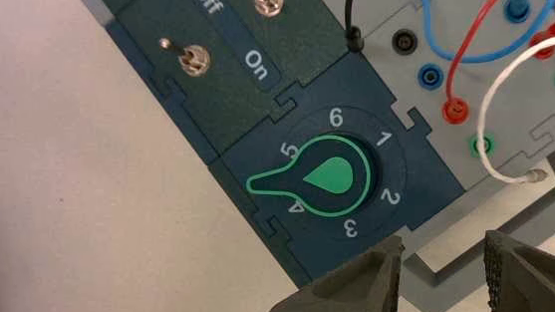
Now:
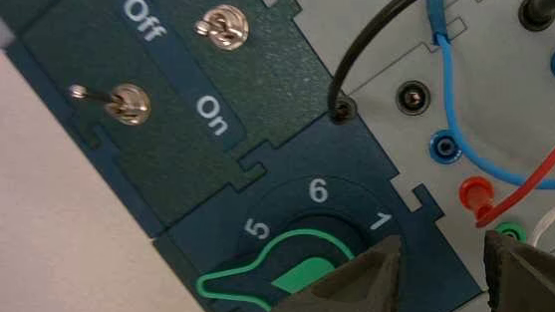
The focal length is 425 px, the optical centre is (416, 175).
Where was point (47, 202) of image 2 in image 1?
[108, 175]
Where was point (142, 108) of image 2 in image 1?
[205, 62]
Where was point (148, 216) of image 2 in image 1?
[206, 147]
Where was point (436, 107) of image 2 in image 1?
[422, 47]
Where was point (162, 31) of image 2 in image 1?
[221, 5]
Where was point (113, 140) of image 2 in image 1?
[181, 88]
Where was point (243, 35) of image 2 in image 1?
[279, 5]
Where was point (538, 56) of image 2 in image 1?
[494, 6]
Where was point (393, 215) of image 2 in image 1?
[393, 133]
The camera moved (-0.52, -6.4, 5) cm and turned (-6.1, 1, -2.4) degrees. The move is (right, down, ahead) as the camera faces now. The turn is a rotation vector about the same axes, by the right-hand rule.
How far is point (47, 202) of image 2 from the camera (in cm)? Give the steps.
Match in image 1: (108, 175)
Lens distortion: small
Corrected for the turn = (108, 175) rotated by (6.1, -1, 2.4) degrees = (95, 116)
Shift in y = 116 - 202 = -86 px
Pixels from centre = 116 - 175 = -59 px
Depth = (focal length * move down - pixels from centre * move ahead) / shift = (425 * (-6.4) - (-59) * 5) / (-86) = (-2720 - (-295)) / (-86) = -2425 / (-86) = 28.2 cm
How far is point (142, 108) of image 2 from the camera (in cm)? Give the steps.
Match in image 1: (205, 62)
Lens distortion: small
Corrected for the turn = (205, 62) rotated by (6.1, -1, 2.4) degrees = (194, 1)
Shift in y = 1 - 108 = -107 px
Pixels from centre = 1 - 175 = -174 px
Depth = (focal length * move down - pixels from centre * move ahead) / shift = (425 * (-6.4) - (-174) * 5) / (-107) = (-2720 - (-870)) / (-107) = -1850 / (-107) = 17.3 cm
